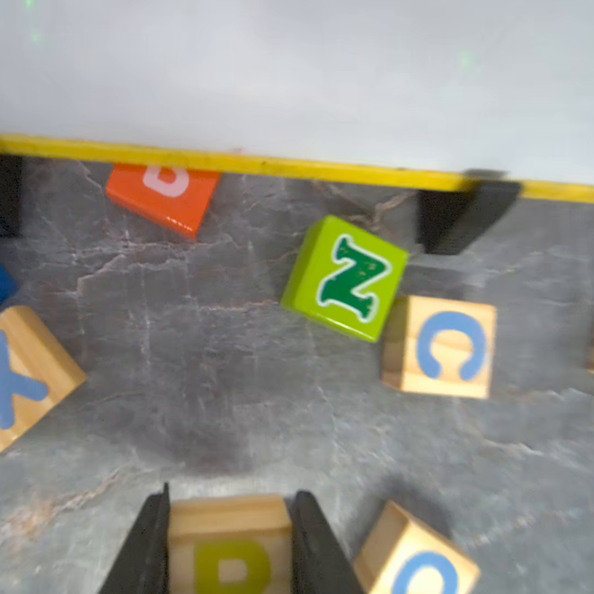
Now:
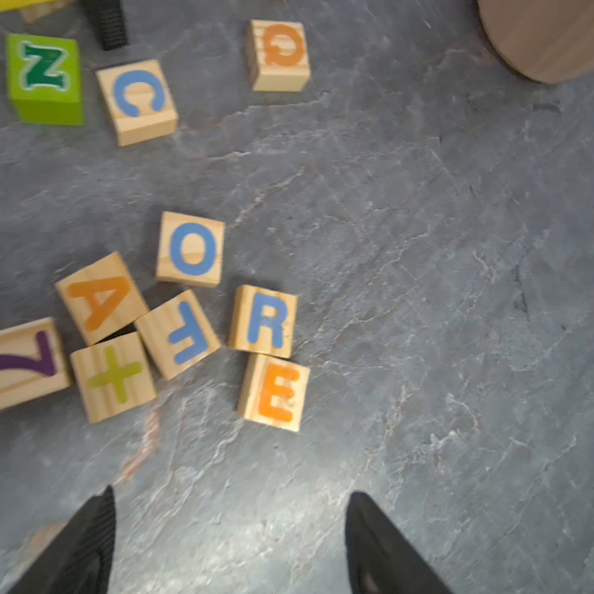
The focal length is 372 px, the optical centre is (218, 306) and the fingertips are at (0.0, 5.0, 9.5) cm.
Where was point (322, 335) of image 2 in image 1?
out of view
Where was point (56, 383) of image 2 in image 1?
out of view
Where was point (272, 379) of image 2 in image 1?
out of view
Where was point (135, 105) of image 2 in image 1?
[439, 361]
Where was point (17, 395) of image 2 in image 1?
out of view
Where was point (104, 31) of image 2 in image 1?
[442, 237]
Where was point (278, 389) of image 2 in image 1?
out of view
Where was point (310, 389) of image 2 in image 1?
out of view
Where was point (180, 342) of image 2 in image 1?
out of view
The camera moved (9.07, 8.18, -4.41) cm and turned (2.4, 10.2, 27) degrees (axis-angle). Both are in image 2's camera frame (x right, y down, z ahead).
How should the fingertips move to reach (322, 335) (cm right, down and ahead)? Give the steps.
Match in image 1: out of view, so can't triangulate
Depth by eye ≈ 20.3 cm
Right of the camera = (x − centre x) × depth / focal length = (322 − 218) × 20.3 / 372 = 5.7 cm
Down from the camera = (y − centre y) × depth / focal length = (335 − 306) × 20.3 / 372 = 1.6 cm
Offset = (right, down, depth) − fingertips = (5.7, 1.6, 20.3) − (0.0, 5.0, 9.5) = (5.7, -3.4, 10.8) cm
Would the fingertips close on that exact spot? no
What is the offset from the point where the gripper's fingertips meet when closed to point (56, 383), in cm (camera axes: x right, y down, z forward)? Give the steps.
Match in image 1: out of view, so can't triangulate
Depth by eye ≈ 15.4 cm
Right of the camera ≈ -6.7 cm
Down from the camera ≈ 3.0 cm
Offset = (right, down, depth) − fingertips = (-6.7, 3.0, 15.4) − (0.0, 5.0, 9.5) = (-6.7, -2.0, 5.9) cm
Would the fingertips close on that exact spot? no
